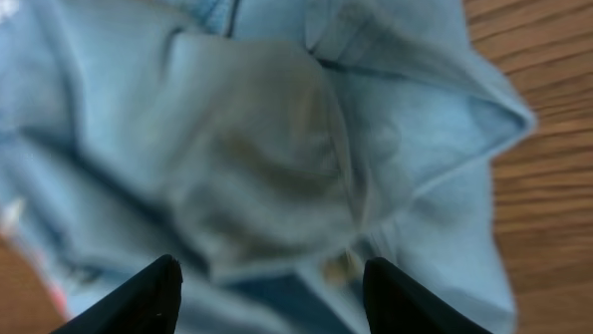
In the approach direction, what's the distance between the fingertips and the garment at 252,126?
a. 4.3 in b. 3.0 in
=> b. 3.0 in
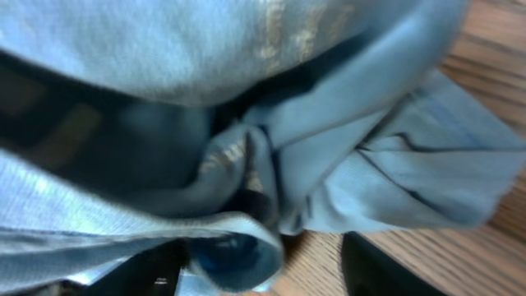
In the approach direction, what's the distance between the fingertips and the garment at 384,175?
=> 0.6 in.
